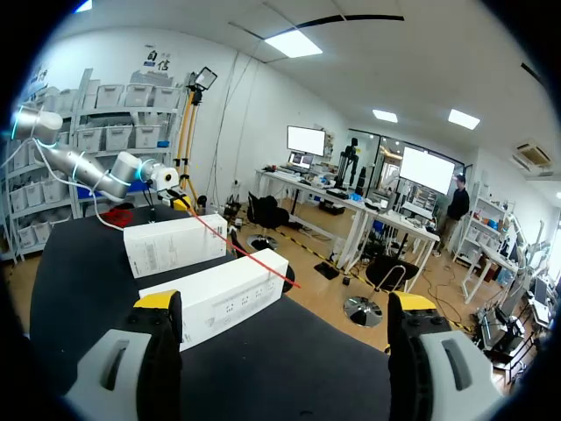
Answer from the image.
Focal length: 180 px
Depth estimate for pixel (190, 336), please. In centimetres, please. About 21.8 cm
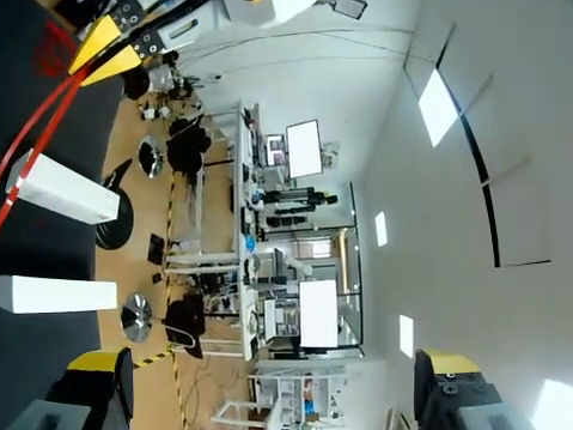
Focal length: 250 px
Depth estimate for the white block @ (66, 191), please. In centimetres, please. About 35.5 cm
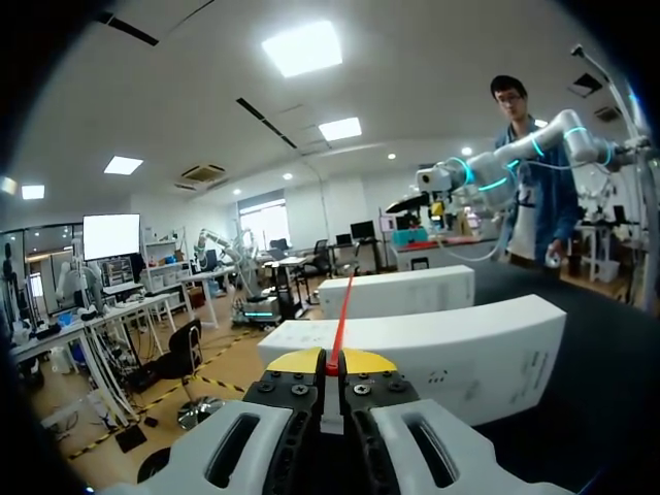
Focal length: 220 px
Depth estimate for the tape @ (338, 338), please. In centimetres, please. About 17.1 cm
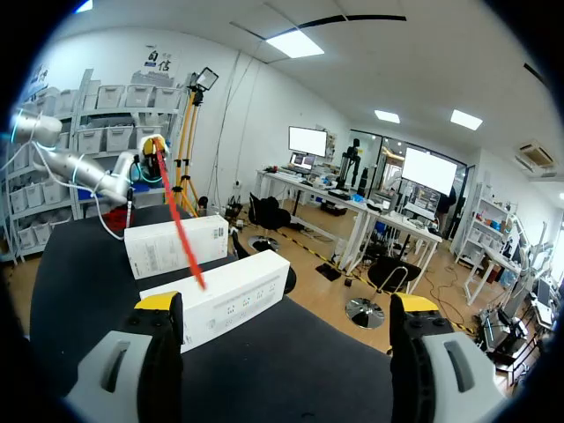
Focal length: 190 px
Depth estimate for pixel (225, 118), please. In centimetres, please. About 238.3 cm
